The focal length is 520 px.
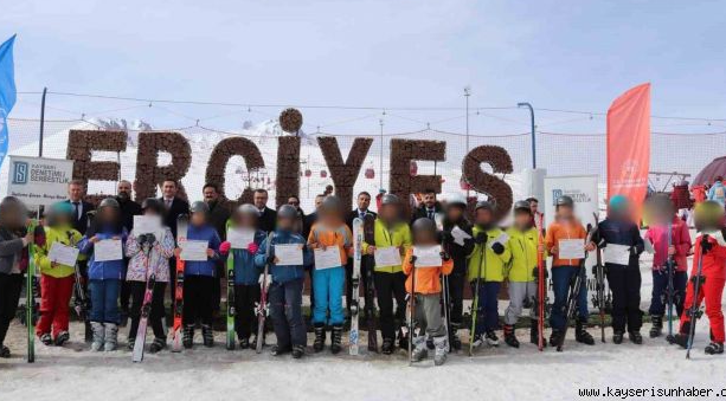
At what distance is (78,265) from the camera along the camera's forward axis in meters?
7.13

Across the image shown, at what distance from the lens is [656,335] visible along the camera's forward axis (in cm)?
707

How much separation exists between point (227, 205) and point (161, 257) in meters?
3.07

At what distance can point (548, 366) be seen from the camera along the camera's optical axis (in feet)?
19.0

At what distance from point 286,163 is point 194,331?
3601 millimetres

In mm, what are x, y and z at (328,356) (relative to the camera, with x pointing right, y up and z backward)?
(-406, -1851, -6227)

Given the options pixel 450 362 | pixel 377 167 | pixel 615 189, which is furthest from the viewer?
pixel 377 167

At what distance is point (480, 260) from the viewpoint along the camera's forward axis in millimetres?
6537

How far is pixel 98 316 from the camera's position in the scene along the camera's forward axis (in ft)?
20.9

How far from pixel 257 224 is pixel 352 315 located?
1.64 metres

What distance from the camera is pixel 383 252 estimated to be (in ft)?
20.4

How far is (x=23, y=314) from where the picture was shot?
815 centimetres

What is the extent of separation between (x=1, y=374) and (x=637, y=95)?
31.0 feet

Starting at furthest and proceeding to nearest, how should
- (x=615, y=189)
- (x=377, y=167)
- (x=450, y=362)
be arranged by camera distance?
(x=377, y=167) > (x=615, y=189) > (x=450, y=362)

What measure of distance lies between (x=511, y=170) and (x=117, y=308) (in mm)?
7153

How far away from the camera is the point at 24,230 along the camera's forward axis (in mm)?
6146

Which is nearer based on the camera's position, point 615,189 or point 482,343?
point 482,343

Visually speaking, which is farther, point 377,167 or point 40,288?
point 377,167

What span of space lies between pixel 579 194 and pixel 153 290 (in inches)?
249

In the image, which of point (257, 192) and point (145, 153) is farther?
point (145, 153)

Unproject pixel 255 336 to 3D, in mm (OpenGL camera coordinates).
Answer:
(-1429, -1806, -6986)

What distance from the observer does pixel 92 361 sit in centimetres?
601

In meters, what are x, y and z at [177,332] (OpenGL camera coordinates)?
(-2.22, -1.58, -6.30)
